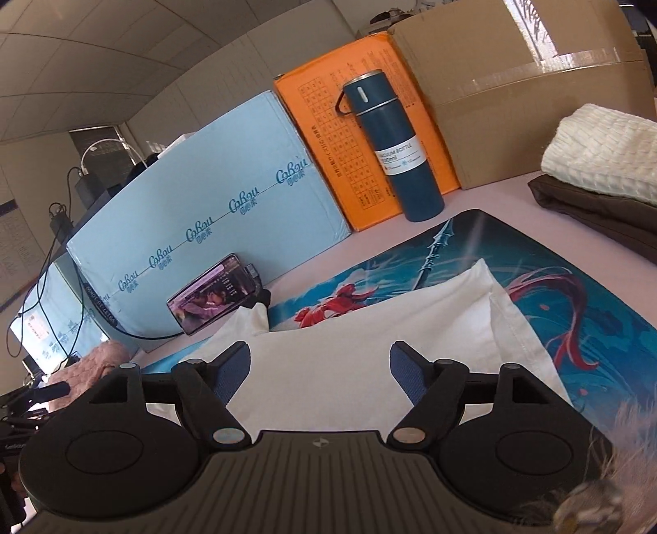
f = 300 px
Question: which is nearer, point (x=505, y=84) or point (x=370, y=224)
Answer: point (x=505, y=84)

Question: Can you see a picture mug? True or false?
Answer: False.

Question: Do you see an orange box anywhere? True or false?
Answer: True.

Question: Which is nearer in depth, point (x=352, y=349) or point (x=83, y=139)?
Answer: point (x=352, y=349)

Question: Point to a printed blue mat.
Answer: (x=575, y=288)

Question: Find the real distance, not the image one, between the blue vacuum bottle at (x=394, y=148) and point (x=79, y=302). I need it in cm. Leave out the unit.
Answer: 65.6

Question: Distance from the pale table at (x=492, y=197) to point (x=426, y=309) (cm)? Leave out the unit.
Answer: 24.0

